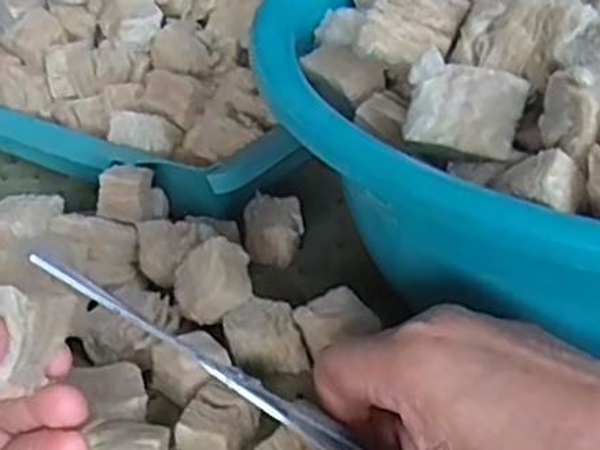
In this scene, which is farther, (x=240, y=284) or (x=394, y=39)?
(x=240, y=284)

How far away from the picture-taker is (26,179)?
1.630ft

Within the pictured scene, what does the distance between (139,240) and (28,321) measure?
149 mm

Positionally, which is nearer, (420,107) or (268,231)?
(420,107)

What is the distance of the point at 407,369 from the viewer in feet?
0.783

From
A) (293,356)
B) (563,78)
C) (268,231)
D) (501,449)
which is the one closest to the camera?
(501,449)

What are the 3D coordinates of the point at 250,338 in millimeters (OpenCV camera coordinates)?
(-21, 47, 341)

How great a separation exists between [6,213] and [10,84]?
147mm

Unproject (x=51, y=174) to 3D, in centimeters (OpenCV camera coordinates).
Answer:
(-15.2, -3.1, 49.5)

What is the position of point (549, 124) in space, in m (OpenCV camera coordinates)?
(0.077, -0.031, 0.253)

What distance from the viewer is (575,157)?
246mm

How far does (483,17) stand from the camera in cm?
29.1

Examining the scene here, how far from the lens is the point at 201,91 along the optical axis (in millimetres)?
443

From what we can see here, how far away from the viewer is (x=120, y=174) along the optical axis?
39.1cm

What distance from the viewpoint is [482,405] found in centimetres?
22.8

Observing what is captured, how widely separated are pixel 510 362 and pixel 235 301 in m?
0.135

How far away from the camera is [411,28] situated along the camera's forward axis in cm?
29.8

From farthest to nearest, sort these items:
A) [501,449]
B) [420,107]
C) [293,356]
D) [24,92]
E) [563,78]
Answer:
1. [24,92]
2. [293,356]
3. [420,107]
4. [563,78]
5. [501,449]

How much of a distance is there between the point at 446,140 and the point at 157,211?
0.611 feet

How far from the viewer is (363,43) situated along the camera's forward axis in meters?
0.297

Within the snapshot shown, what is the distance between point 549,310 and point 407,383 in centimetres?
6.1

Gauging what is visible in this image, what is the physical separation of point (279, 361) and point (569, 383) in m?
0.137

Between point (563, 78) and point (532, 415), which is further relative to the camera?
point (563, 78)
